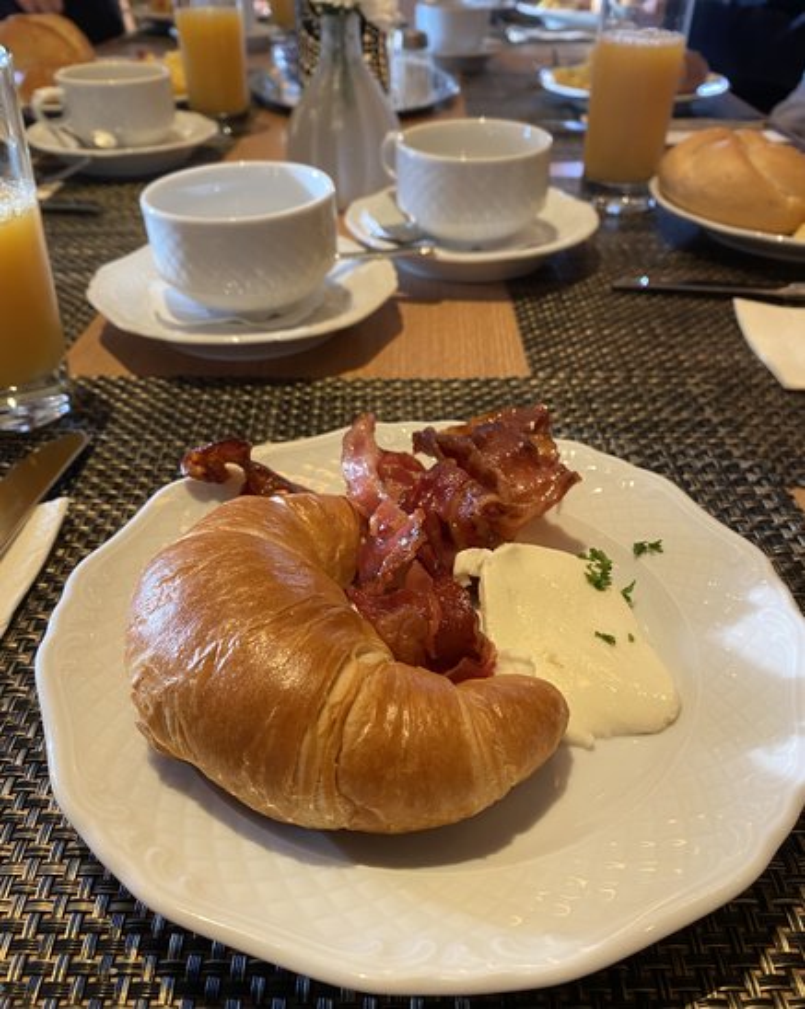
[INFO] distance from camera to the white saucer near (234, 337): 23.8 in
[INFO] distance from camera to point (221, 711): 14.7 in
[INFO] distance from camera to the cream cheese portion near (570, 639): 16.9 in
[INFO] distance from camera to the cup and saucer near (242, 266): 23.4 in
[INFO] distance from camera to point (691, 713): 16.2 in
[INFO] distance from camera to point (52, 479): 20.5 in
